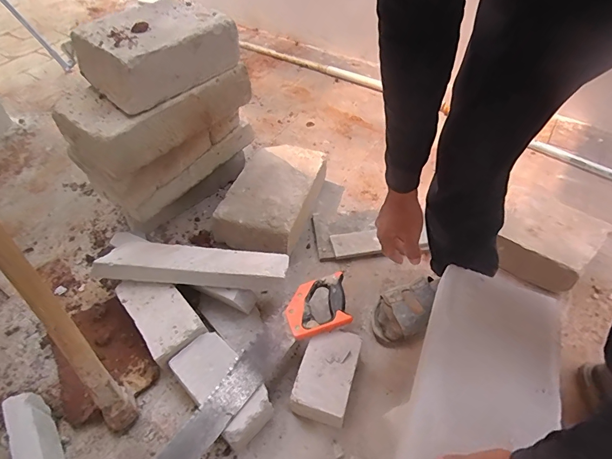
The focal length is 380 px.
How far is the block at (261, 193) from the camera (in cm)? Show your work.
Opposite edges: (295, 145), (242, 250)
Actual size ≈ 31.2 cm
Size in the image = √((295 − 242)² + (250 − 145)²) = 118 px
Distance = focal length × actual size ÷ size in the image = 380 × 31.2 ÷ 118 = 100.5 cm
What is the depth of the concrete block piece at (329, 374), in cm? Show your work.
Opposite edges: (336, 331), (314, 421)
Actual size ≈ 17.5 cm
Size in the image = √((336 − 314)² + (421 − 331)²) = 93 px
Distance = focal length × actual size ÷ size in the image = 380 × 17.5 ÷ 93 = 71.5 cm
